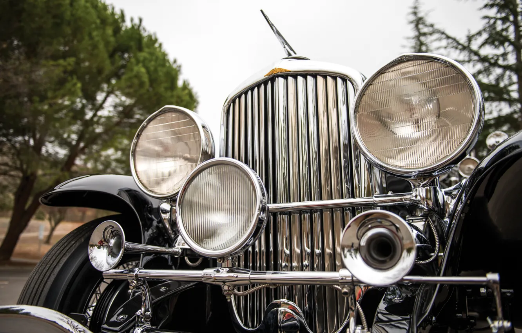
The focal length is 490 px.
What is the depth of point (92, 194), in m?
1.467
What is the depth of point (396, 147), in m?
1.119
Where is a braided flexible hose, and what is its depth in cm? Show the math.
Location: (435, 245)
Edge pixels: (427, 263), (430, 218)
Size in pixels = √((430 − 427)² + (263 − 218)²) = 45 px
Real size ≈ 10.1 cm
Distance from the camera = focal length × real size / size in pixels = 490 × 10.1 / 45 = 110.0 cm
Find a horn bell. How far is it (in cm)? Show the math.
Location: (378, 247)
Edge pixels: (352, 218), (403, 276)
Size in pixels = √((403 − 352)² + (276 − 218)²) = 77 px
Real size ≈ 14.1 cm
Distance from the camera = focal length × real size / size in pixels = 490 × 14.1 / 77 = 89.7 cm
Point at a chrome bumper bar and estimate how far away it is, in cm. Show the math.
Location: (285, 276)
Edge pixels: (103, 273), (498, 279)
Size in pixels = √((498 − 103)² + (279 − 273)²) = 395 px
Real size ≈ 82.1 cm
Distance from the camera = focal length × real size / size in pixels = 490 × 82.1 / 395 = 101.8 cm
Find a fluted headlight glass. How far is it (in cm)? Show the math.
Location: (417, 114)
Edge pixels: (356, 139), (478, 89)
Size in pixels = √((478 − 356)² + (139 − 89)²) = 132 px
Real size ≈ 29.8 cm
Distance from the camera = focal length × real size / size in pixels = 490 × 29.8 / 132 = 110.6 cm
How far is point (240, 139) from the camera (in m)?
1.455
